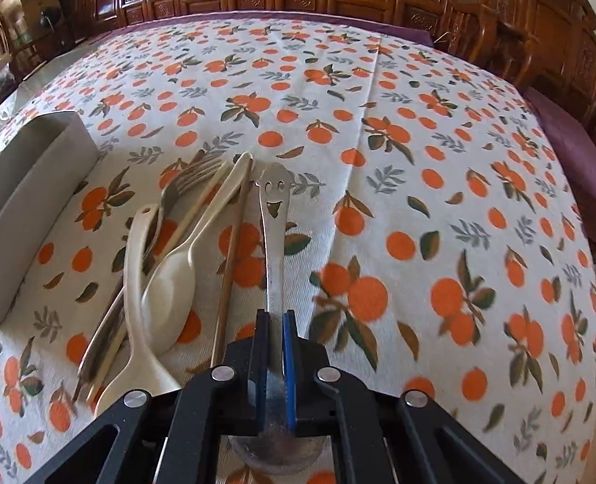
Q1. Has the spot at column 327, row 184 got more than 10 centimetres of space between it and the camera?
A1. yes

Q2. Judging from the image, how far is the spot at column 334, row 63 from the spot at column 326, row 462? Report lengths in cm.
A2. The vector from the spot at column 334, row 63 to the spot at column 326, row 462 has a length of 40.9 centimetres.

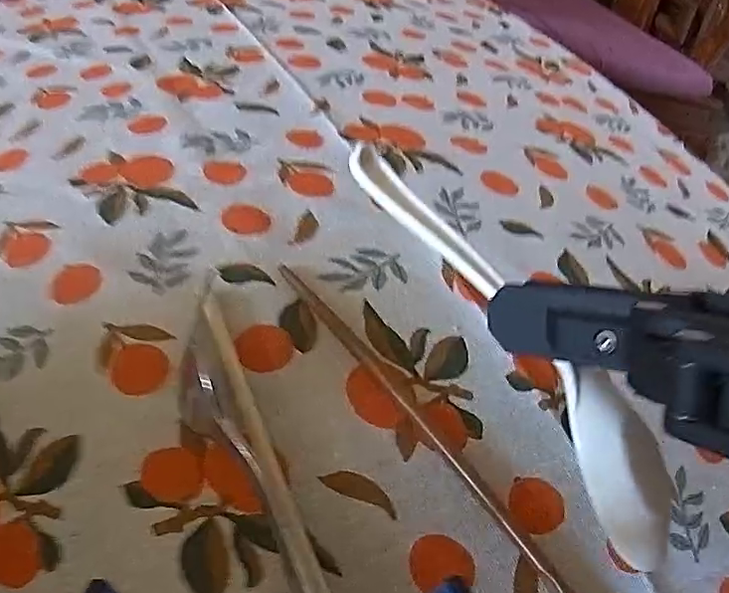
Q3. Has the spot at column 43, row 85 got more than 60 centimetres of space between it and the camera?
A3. no

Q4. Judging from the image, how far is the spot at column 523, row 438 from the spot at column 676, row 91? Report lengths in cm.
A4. The vector from the spot at column 523, row 438 to the spot at column 676, row 91 has a length of 101.1 centimetres.

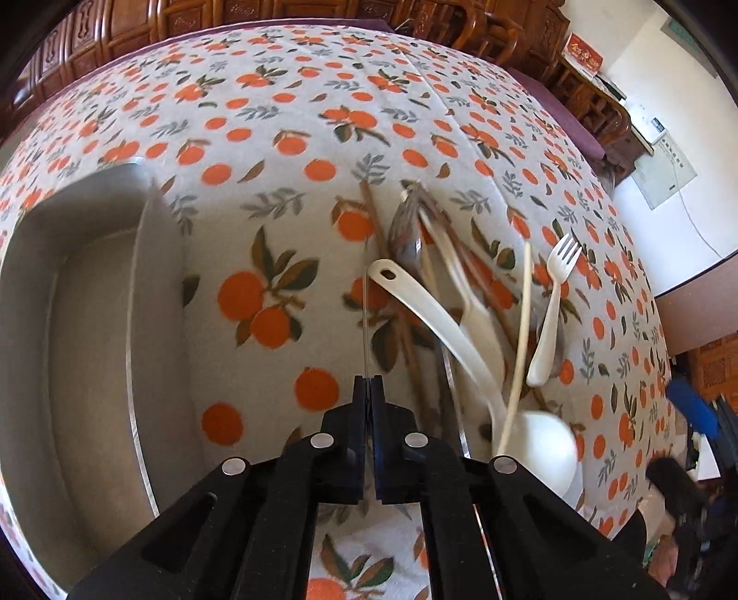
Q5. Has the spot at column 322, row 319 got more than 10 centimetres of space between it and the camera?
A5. yes

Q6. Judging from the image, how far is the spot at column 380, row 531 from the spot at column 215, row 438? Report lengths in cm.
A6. The vector from the spot at column 380, row 531 to the spot at column 215, row 438 has a length of 9.2 centimetres.

